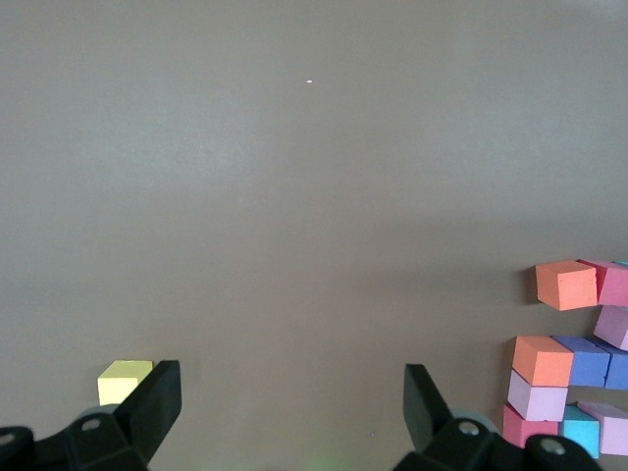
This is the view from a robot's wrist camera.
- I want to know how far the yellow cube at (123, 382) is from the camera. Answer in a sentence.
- In camera coordinates, the yellow cube at (123, 382) has a depth of 0.594 m.
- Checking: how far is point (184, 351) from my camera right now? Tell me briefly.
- From the lens, point (184, 351) is about 0.651 m away.
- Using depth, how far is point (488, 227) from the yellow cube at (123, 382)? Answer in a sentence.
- Point (488, 227) and the yellow cube at (123, 382) sit about 0.638 m from each other.
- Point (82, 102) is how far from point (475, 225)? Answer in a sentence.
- The actual distance between point (475, 225) and point (82, 102) is close to 0.651 m.
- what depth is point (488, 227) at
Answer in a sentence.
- From where the picture was taken, point (488, 227) is about 0.626 m away.
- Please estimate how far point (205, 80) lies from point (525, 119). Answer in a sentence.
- The segment joining point (205, 80) and point (525, 119) has a length of 0.504 m.
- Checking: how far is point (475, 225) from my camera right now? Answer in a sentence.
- The distance from the camera to point (475, 225) comes out to 0.625 m.
